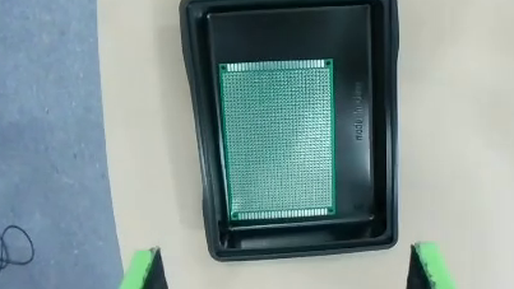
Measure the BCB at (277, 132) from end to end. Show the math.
Actual span ≈ 11.8 cm
Opposite edges: (275, 62), (281, 218)
Apparent span = sqrt((281 - 275)^2 + (218 - 62)^2) = 156 px
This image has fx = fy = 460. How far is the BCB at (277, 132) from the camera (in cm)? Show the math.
Distance from the camera = focal length * actual span / apparent span = 460 * 11.8 / 156 = 34.8 cm
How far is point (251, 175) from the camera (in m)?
0.333
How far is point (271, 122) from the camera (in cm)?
32.5
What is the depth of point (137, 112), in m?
0.321
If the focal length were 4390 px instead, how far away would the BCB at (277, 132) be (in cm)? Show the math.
Distance from the camera = focal length * actual span / apparent span = 4390 * 11.8 / 156 = 332.1 cm
